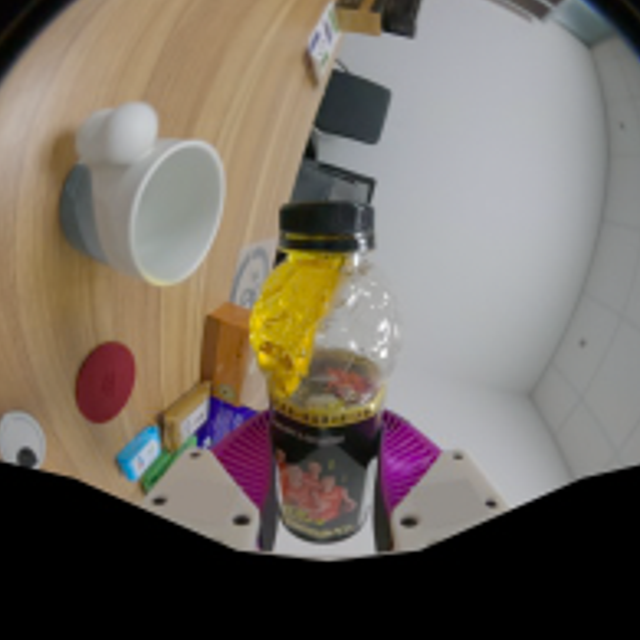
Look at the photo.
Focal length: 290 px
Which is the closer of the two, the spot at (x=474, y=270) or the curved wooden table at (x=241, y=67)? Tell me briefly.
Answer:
the curved wooden table at (x=241, y=67)
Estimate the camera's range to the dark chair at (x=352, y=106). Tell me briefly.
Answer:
About 1118 mm.
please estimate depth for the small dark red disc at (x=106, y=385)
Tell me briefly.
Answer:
Roughly 217 mm from the viewpoint.
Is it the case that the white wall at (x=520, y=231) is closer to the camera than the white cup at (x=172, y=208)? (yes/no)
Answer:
No.
